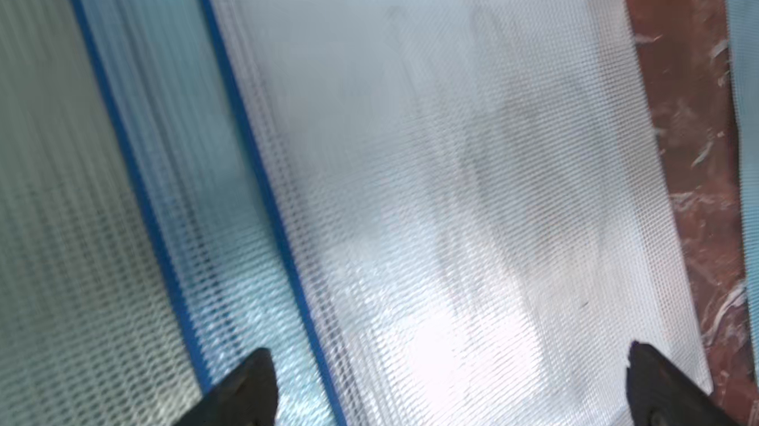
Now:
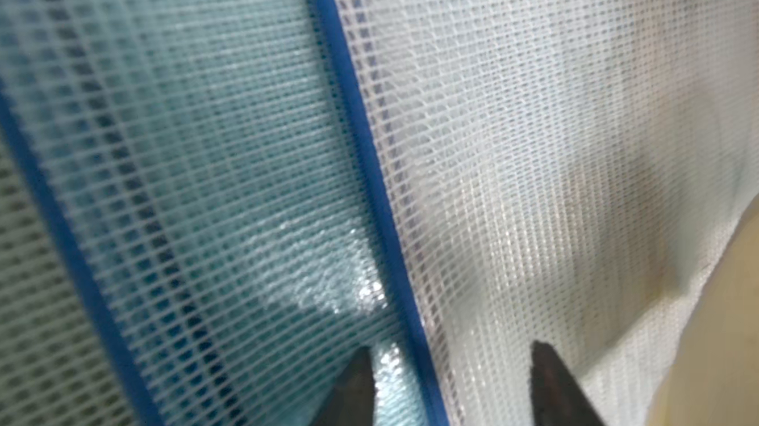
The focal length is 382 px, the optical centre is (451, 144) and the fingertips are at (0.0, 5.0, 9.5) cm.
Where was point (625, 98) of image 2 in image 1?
[481, 184]
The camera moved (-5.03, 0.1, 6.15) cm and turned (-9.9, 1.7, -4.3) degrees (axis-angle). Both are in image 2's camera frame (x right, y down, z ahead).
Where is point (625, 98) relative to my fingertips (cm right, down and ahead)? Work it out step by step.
Match in image 1: (481, 184)
Lens distortion: small
Without the rotation = (481, 184) rotated by (9.9, -1.7, 4.3) degrees = (469, 120)
Parallax in x = 469 - 625 = -156 px
Pixels from centre = 469 - 451 = 18 px
Depth = (focal length * move right - pixels from centre * move ahead) / parallax = (382 * (-5.03) - 18 * 6.15) / (-156) = (-1921.46 - 110.7) / (-156) = -2032.16 / (-156) = 13.0 cm
Right of the camera = (x - centre x) * depth / focal length = (625 - 451) * 13.0 / 382 = 5.9 cm
Down from the camera = (y - centre y) * depth / focal length = (98 - 144) * 13.0 / 382 = -1.6 cm
Offset = (right, down, depth) - fingertips = (5.9, -1.6, 13.0) - (0.0, 5.0, 9.5) = (5.9, -6.6, 3.5) cm
Is that point where the fingertips would close? no
